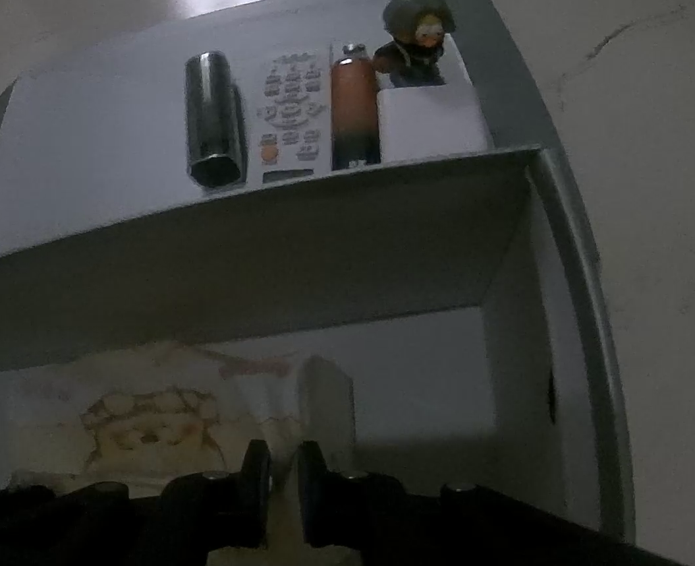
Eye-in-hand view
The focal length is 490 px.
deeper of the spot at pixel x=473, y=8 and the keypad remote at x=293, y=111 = spot at pixel x=473, y=8
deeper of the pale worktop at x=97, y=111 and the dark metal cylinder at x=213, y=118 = pale worktop
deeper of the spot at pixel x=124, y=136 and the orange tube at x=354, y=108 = spot at pixel x=124, y=136
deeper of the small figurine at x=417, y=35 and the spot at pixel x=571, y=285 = small figurine at x=417, y=35
